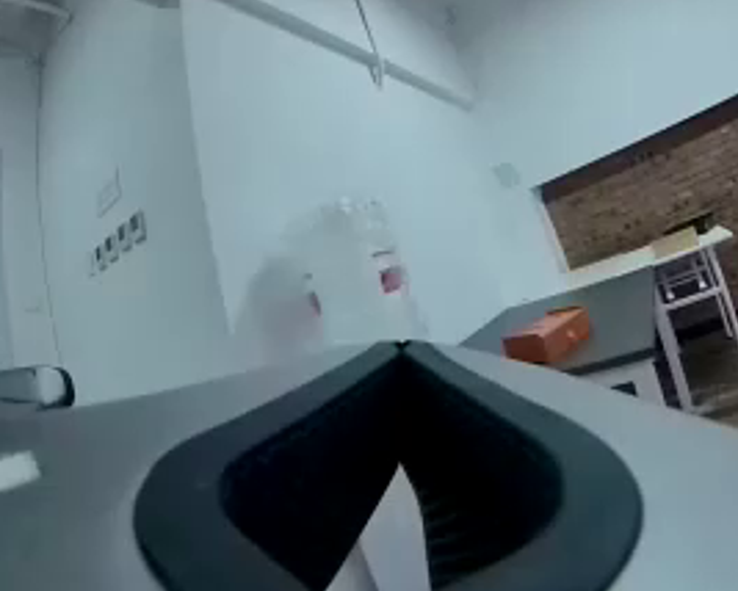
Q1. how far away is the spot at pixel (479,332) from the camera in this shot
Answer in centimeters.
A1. 181

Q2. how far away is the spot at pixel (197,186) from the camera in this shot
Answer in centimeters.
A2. 98

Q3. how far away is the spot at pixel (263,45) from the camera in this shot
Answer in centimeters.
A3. 123

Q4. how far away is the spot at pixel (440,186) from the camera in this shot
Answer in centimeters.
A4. 198

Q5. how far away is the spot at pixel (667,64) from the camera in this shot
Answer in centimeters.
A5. 193

